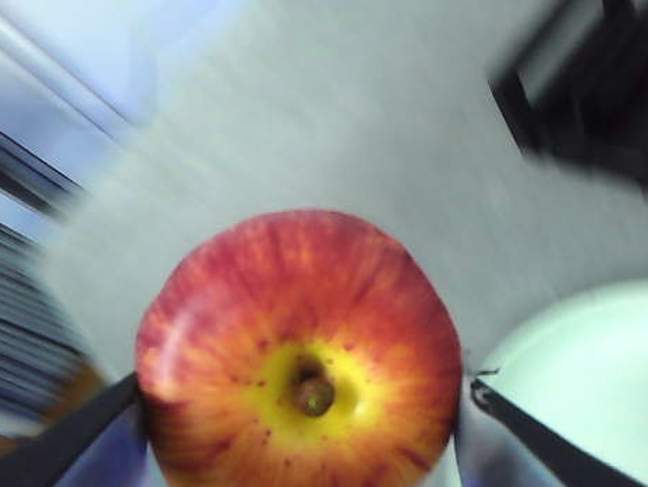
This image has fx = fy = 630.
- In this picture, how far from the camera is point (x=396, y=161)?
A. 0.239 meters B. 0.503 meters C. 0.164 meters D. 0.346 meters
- B
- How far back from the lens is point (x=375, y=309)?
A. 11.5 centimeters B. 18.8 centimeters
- A
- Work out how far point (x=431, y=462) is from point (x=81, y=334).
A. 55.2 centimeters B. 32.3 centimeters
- A
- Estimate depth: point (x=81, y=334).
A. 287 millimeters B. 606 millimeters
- B
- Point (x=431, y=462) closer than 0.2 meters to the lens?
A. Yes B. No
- A
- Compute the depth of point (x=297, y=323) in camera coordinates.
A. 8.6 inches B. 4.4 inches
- B
